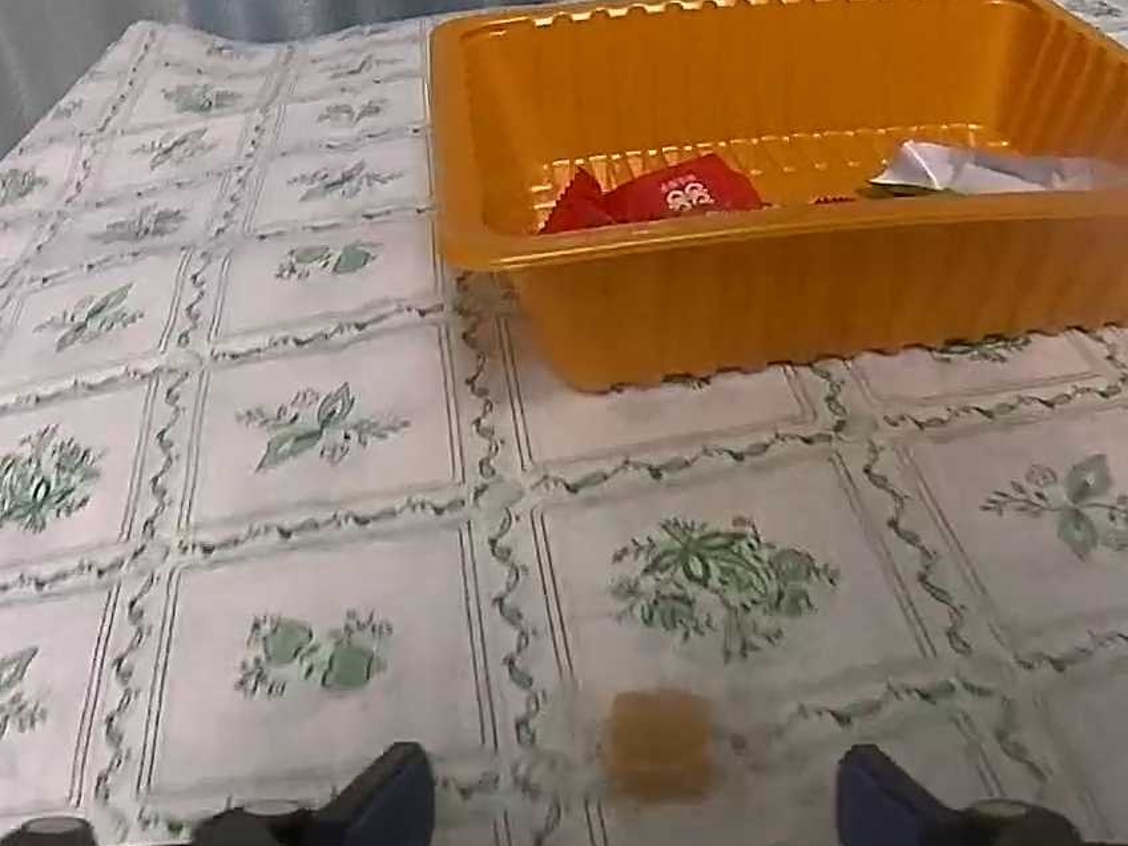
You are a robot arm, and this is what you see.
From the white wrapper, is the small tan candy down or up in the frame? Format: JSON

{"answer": "down"}

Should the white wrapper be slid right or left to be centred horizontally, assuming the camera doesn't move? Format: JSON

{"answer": "left"}

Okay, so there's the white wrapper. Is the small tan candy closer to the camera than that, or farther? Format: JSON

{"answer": "closer"}

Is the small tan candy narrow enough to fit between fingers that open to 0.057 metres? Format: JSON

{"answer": true}

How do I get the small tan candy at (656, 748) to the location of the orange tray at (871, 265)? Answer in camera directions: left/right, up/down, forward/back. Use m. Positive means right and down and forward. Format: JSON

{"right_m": 0.060, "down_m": -0.116, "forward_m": 0.060}

